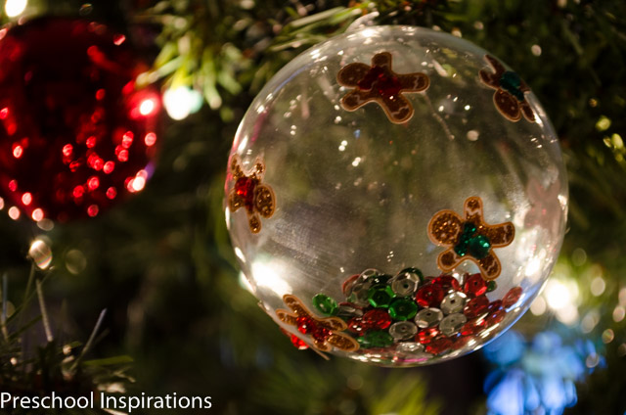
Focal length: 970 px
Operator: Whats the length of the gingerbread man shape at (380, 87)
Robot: Around 21 millimetres long.
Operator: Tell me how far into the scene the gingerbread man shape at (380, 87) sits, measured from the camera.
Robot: About 226 millimetres.
